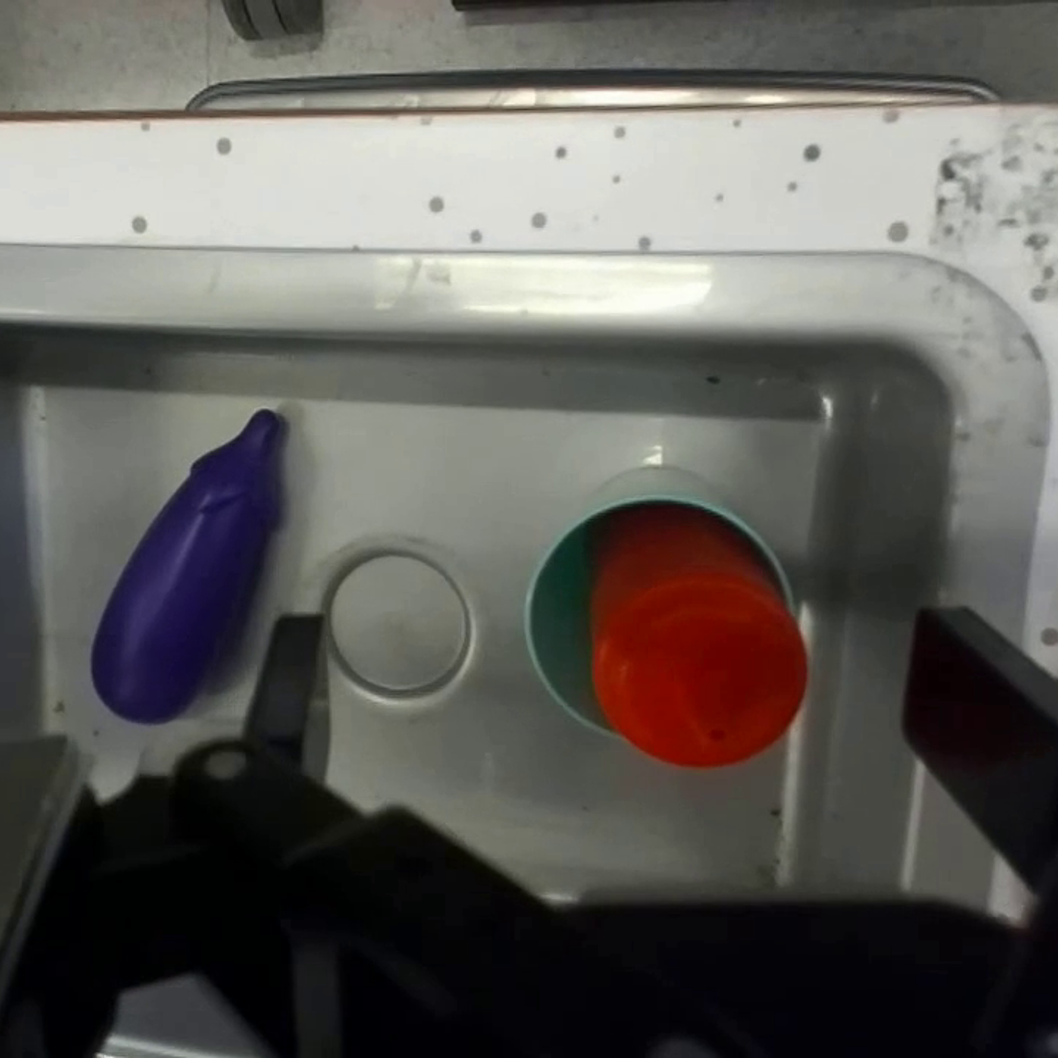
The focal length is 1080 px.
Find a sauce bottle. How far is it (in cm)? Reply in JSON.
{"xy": [700, 667], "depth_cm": 15.4}
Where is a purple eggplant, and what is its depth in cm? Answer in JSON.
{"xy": [194, 573], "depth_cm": 27.8}
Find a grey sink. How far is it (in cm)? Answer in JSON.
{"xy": [387, 287], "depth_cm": 19.5}
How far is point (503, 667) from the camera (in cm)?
27.8
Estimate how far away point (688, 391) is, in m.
0.250
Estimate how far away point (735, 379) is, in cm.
24.5
